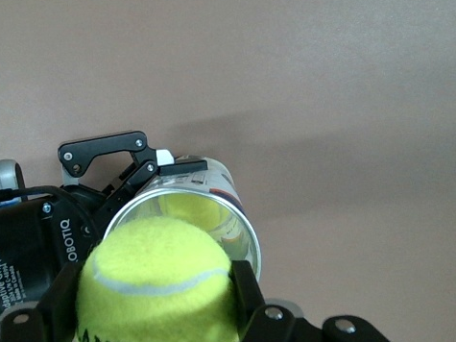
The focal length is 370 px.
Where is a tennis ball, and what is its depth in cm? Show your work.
Location: (156, 280)
Endpoints: (77, 293), (233, 293)
Apparent size = 233 - 77 = 156 px
Real size ~ 5.6 cm
Distance from the camera = focal length * real size / apparent size = 370 * 5.6 / 156 = 13.3 cm
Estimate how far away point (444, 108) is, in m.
0.36
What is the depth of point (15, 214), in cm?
22.4
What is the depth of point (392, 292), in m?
0.38
